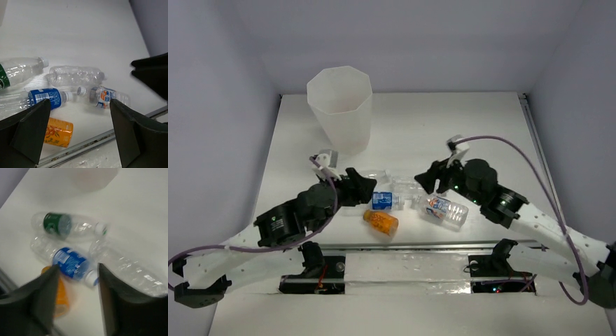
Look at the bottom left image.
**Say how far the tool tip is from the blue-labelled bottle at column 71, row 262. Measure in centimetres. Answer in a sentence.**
Right now, the blue-labelled bottle at column 71, row 262 is 20.6 centimetres from the gripper tips.

